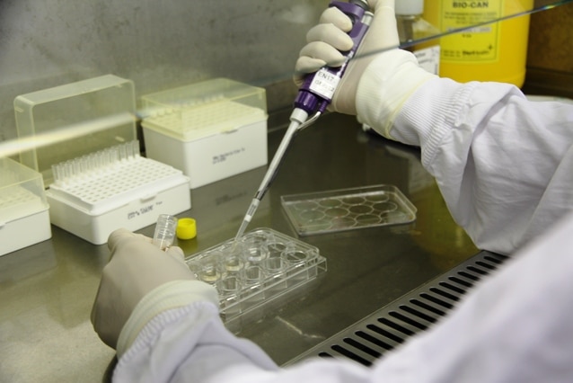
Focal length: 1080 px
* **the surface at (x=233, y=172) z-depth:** 1116mm
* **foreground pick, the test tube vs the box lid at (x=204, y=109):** the test tube
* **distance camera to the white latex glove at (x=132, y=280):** 779mm
